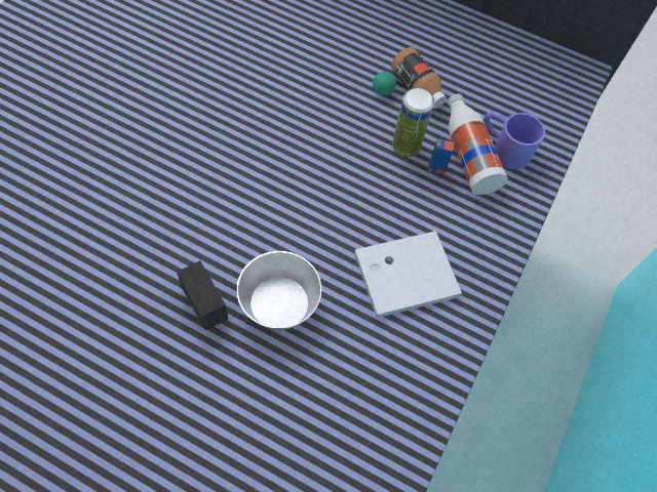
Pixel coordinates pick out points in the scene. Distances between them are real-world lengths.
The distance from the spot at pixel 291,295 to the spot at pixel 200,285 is 14.9 cm.
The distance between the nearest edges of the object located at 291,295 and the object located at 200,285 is 2.0 cm.
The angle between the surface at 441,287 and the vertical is 90°.
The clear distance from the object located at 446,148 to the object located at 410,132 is 2.6 cm.
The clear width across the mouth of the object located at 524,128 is 6.5 cm.
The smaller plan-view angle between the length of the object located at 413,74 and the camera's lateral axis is 59°.
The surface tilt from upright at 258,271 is 18°.
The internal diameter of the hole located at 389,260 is 1.5 cm.
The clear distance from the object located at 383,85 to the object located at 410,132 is 8.6 cm.
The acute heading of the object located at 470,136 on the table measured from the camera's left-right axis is 77°.
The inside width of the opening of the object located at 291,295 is 12.6 cm.
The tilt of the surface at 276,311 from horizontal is 0°.
